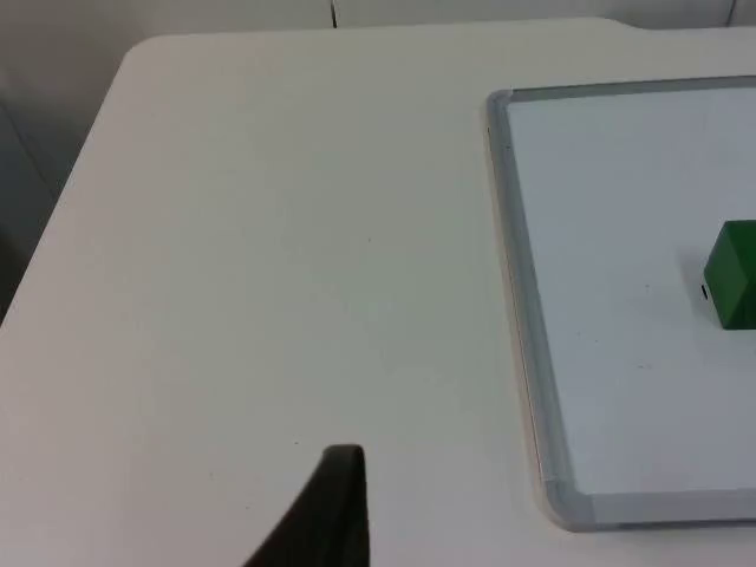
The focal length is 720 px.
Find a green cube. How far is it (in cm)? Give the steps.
Position in the image: (730, 266)
Edge pixels: (730, 221), (730, 328)
Size in the image = 328 - 221 = 107 px
Physical size ≈ 6.7 cm
Distance from the camera = focal length × physical size / size in the image = 720 × 6.7 / 107 = 45.1 cm
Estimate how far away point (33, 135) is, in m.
0.842
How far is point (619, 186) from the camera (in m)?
0.554
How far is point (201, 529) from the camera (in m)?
0.399
